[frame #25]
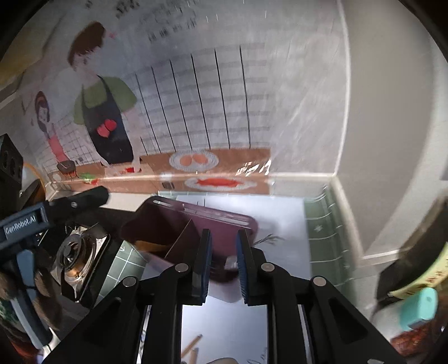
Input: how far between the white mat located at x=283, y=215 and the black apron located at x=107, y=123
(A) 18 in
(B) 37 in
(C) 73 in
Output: A
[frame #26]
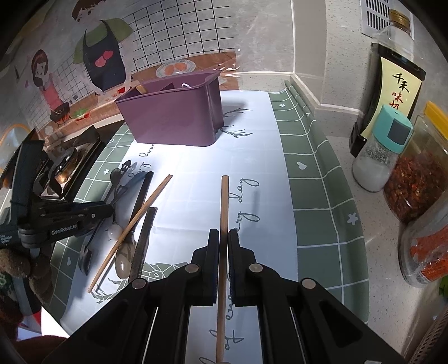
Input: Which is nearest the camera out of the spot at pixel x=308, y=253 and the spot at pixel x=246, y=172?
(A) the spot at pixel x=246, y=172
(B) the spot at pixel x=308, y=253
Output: B
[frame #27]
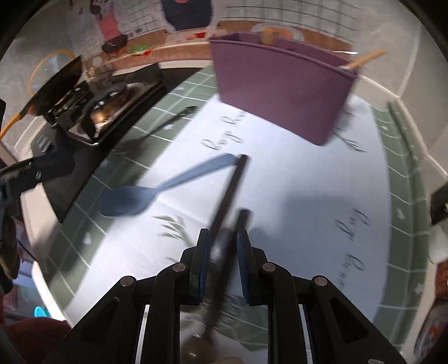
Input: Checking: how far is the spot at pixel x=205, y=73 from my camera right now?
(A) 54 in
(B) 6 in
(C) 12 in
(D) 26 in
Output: C
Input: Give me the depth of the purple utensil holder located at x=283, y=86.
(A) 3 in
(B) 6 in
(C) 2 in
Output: B
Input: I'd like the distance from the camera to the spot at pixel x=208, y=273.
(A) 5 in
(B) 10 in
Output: A
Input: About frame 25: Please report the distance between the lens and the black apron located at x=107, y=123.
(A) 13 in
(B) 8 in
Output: A
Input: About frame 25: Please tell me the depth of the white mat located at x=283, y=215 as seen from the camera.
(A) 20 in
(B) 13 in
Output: B
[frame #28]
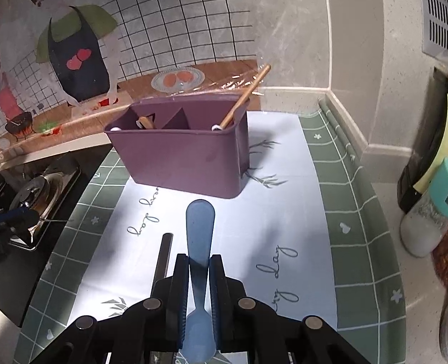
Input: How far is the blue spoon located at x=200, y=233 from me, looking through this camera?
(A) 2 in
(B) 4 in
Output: B
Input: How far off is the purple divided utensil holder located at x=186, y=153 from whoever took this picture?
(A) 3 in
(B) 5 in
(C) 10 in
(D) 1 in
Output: C
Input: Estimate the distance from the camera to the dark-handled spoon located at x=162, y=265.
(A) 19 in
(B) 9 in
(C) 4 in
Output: B
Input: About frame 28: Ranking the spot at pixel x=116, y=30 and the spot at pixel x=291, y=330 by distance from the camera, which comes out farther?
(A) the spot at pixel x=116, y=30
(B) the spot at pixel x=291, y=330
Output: A
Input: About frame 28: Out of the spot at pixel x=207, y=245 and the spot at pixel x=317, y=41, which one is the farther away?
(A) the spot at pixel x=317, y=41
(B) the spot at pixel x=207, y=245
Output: A
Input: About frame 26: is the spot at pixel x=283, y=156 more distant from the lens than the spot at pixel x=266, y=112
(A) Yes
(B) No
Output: B
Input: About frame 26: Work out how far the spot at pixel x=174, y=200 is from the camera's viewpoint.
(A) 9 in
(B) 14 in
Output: A
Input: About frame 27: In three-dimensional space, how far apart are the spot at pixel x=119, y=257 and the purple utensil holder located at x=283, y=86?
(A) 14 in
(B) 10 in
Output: B
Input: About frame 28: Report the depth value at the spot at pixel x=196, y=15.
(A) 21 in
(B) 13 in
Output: B
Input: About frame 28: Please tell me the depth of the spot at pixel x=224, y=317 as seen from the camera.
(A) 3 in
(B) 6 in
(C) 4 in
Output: A
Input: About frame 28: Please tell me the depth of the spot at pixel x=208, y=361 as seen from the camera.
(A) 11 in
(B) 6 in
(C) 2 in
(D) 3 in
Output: B
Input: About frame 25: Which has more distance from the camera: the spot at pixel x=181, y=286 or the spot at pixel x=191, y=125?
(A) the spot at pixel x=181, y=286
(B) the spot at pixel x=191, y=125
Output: B
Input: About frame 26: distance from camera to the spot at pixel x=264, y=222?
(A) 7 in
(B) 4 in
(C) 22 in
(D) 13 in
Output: A
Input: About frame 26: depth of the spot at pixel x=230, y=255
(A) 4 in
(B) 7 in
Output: A
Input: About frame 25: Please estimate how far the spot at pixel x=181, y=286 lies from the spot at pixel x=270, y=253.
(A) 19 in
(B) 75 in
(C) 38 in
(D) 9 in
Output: D
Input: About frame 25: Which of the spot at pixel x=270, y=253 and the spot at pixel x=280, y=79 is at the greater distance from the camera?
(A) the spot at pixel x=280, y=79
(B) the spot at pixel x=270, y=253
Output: B
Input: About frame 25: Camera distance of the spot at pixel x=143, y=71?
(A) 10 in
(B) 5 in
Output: A
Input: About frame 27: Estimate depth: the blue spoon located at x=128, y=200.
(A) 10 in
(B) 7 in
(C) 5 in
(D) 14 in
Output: B
